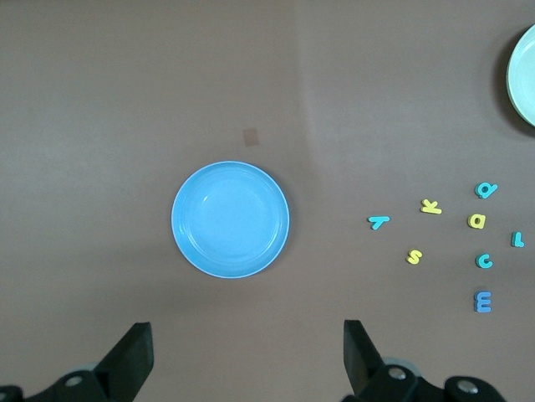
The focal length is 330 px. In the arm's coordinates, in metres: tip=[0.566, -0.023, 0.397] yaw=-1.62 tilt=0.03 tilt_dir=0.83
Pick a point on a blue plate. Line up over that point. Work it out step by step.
Blue plate: at (231, 213)
Spot straight below the gripper: (269, 224)
Error right in the picture: about -0.065 m
Error up in the picture: about 0.019 m
Picture right, in the arm's axes = (cos(yaw), sin(yaw)) = (cos(-1.62), sin(-1.62)) = (-0.049, -0.999)
Picture up, in the arm's axes = (-sin(yaw), cos(yaw)) = (0.999, -0.049)
Move = error right * picture right + error up * picture up = -0.065 * (-0.049, -0.999) + 0.019 * (0.999, -0.049) = (0.022, 0.064) m
Target = tip + move = (0.566, -0.023) + (0.022, 0.064) = (0.588, 0.041) m
Distance to move = sqrt(0.022^2 + 0.064^2) = 0.068 m
Lined up already (within 0.02 m)? 0.068 >= 0.02, so no
